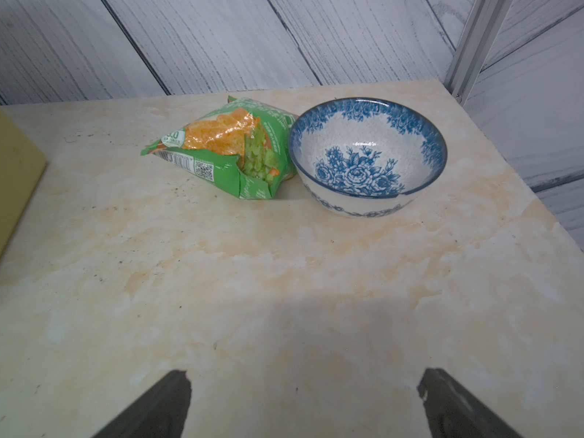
Quick check: how far is the spot at (582, 378) from the spot at (503, 30), in inches? A rough figure will do. Answer in a sentence.
=> The vector from the spot at (582, 378) to the spot at (503, 30) has a length of 14 inches.
Between the spot at (122, 175) and the spot at (287, 273), how far is it, in inches? A rough figure will do. Answer in a sentence.
=> Going straight from the spot at (287, 273) to the spot at (122, 175) covers 8 inches.
Which one is more distant from the lens: the spot at (122, 175) or the spot at (287, 273)? Answer in a sentence.
=> Comparing how far the spot at (122, 175) and the spot at (287, 273) are from the camera, the farther is the spot at (122, 175).
What is the range offset of the spot at (339, 160) behind the spot at (358, 405), in inches? A rough figure will do. Answer in a sentence.
=> Seen from the camera, the spot at (339, 160) lies further off than the spot at (358, 405) by about 4 inches.
For my depth test, please say which of the spot at (582, 378) and the spot at (563, 139) is the farther object. Answer in a sentence.
=> Between the spot at (582, 378) and the spot at (563, 139), the greater distance from the camera belongs to the spot at (563, 139).
